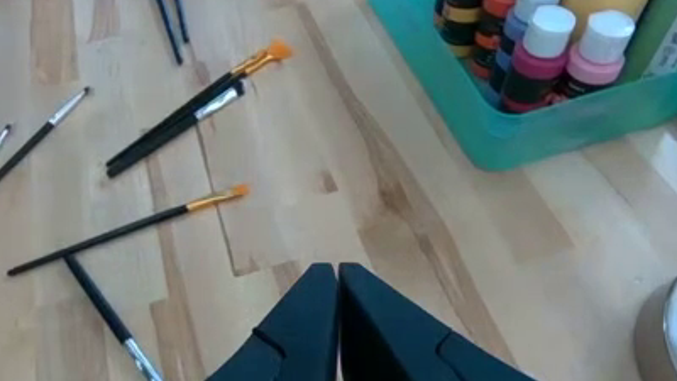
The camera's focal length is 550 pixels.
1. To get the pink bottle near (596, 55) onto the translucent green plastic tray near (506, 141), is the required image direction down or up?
down
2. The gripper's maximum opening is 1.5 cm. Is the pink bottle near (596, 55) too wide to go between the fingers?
yes
